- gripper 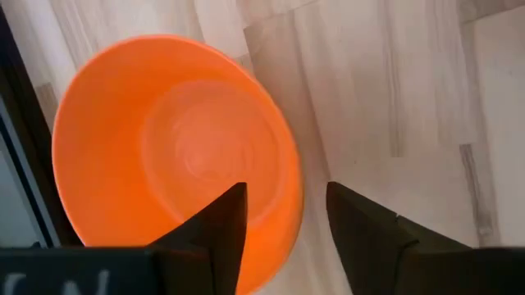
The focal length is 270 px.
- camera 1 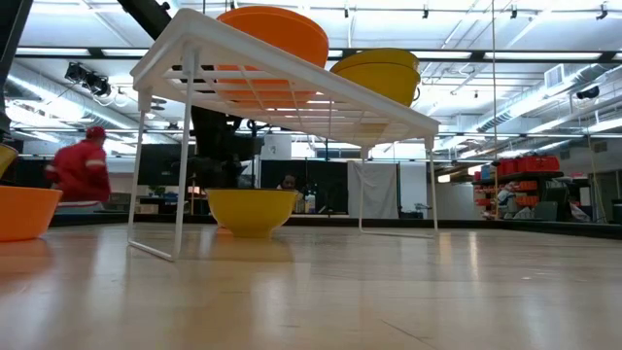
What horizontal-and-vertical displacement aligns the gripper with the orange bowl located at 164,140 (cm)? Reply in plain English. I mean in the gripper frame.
6.7 centimeters left and 0.9 centimeters up to line up with the orange bowl located at 164,140.
